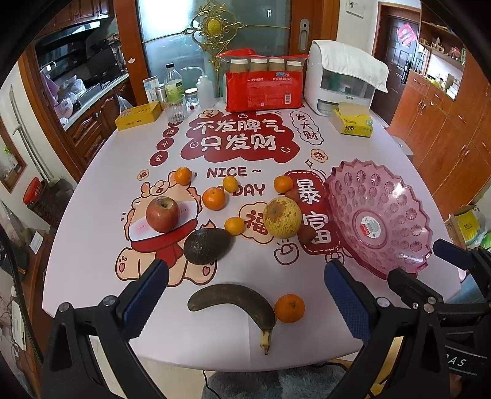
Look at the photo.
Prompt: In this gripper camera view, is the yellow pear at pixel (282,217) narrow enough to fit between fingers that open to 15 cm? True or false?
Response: True

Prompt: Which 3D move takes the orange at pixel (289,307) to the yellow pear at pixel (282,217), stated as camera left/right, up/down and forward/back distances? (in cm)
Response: 0.2 cm to the left, then 12.3 cm up, then 6.3 cm forward

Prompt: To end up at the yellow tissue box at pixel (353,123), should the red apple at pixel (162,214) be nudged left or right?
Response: Right

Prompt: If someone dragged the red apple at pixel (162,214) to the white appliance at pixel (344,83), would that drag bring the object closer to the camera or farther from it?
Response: Farther

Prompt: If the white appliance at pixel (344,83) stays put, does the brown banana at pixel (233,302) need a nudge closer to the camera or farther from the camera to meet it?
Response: Farther

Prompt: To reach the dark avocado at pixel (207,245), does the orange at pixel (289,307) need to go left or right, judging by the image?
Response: Left

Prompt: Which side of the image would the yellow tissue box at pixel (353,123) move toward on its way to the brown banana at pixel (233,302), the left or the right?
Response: Left

